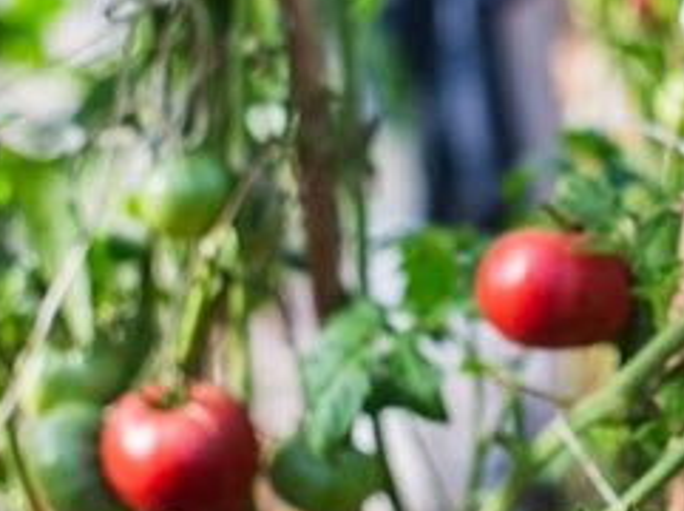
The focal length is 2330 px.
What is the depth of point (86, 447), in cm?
112.3
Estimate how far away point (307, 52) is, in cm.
120.7
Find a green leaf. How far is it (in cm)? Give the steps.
Location: (339, 373)
Edges: (319, 449), (361, 302)
Size in pixels = √((361 − 319)² + (449 − 302)²) = 153 px
True size ≈ 7.3 cm
Depth = focal length × true size ÷ size in pixels = 2330 × 7.3 ÷ 153 = 111.2 cm
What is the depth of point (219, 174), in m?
1.15
